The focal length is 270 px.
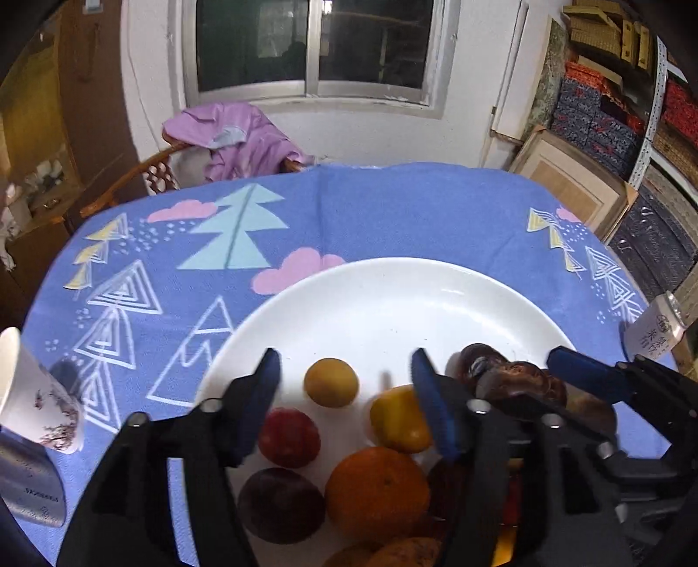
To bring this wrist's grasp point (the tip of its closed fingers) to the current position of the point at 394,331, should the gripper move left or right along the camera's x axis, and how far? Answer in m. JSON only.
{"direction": "right", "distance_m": 0.034}

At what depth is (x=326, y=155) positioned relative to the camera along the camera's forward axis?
1.085 metres

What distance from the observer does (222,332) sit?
0.580 feet

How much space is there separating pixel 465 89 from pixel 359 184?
1103mm

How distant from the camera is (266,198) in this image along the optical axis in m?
0.285

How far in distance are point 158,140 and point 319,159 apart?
29.44 inches

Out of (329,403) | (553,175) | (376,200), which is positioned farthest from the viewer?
(553,175)

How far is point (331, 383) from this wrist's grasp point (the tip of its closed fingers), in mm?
24

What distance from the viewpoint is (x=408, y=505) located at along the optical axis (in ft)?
0.254

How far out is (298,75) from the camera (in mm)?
880

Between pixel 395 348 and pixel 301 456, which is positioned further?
pixel 395 348

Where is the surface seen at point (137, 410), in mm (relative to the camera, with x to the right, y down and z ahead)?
(-142, 85, 128)

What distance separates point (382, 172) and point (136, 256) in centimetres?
32.8

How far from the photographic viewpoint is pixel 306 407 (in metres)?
0.144

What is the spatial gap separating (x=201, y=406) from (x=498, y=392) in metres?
0.128

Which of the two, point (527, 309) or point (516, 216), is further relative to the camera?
point (516, 216)

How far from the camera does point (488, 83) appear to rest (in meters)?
0.845

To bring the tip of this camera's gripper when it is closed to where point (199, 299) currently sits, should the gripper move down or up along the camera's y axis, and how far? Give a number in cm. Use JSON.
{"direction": "up", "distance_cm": 2.5}

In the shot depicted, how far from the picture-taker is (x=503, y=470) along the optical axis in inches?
1.84

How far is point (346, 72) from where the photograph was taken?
0.897m

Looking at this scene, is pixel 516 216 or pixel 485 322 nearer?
pixel 485 322

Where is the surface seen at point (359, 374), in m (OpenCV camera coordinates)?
(0.009, 0.054, 0.160)

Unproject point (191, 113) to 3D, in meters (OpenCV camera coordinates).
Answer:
(-0.494, -0.559, 0.622)

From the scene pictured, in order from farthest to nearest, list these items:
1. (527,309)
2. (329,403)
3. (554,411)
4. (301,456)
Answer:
(527,309), (329,403), (301,456), (554,411)

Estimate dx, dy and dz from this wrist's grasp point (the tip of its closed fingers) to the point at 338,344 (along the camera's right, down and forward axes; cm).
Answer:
(-0.4, 0.2, 3.9)

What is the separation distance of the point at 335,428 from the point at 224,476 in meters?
0.098

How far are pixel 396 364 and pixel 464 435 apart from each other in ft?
0.330
